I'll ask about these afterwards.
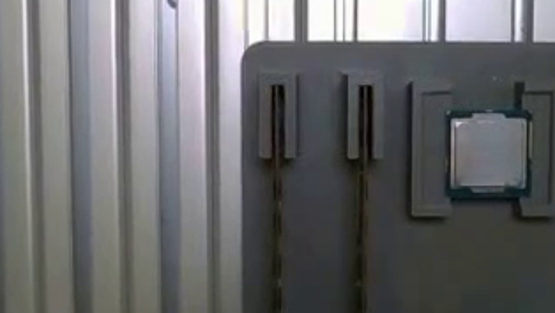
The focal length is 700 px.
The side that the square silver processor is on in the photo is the right.
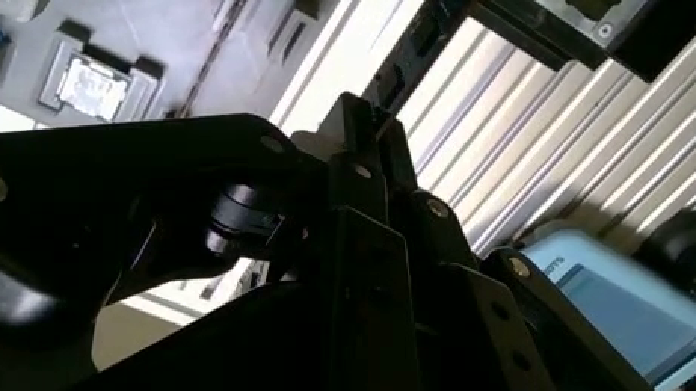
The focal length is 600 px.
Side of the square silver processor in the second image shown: left.
